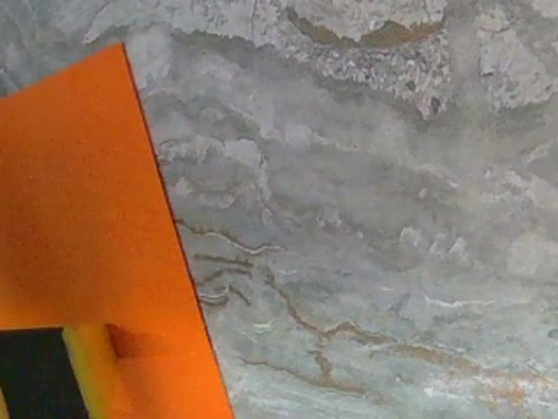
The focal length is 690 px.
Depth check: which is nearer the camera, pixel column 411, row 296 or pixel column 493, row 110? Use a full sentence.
From the camera's viewpoint, the closer of pixel column 411, row 296 and pixel column 493, row 110 is pixel column 493, row 110.
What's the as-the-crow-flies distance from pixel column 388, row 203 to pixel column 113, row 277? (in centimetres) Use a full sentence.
Pixel column 113, row 277 lies at a distance from pixel column 388, row 203 of about 11.4 cm.
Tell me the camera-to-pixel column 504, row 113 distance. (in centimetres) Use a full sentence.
From the viewpoint of this photo, pixel column 504, row 113 is 13.0 cm away.
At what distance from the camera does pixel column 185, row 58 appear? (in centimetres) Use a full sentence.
The distance from the camera to pixel column 185, row 58 is 18.4 cm.
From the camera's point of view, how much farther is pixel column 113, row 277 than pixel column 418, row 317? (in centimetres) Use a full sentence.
The range offset of pixel column 113, row 277 beyond pixel column 418, row 317 is 7.6 cm.
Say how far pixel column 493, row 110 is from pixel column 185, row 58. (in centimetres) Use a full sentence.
The 3D distance between pixel column 493, row 110 and pixel column 185, row 58 comes to 8.8 cm.
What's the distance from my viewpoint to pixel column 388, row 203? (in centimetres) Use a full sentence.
Pixel column 388, row 203 sits 15.4 cm from the camera.
